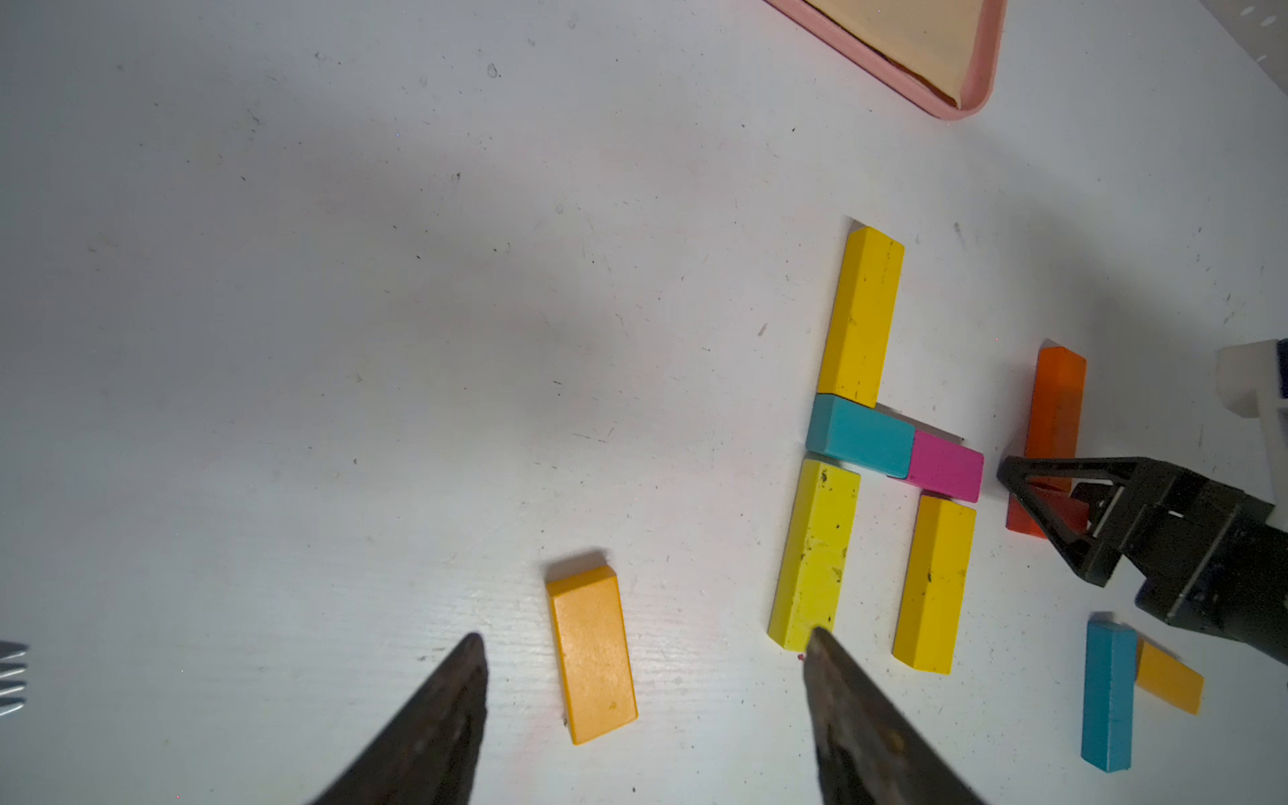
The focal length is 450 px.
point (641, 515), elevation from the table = 0.000 metres.
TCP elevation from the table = 0.108 metres.
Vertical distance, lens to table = 0.199 metres.
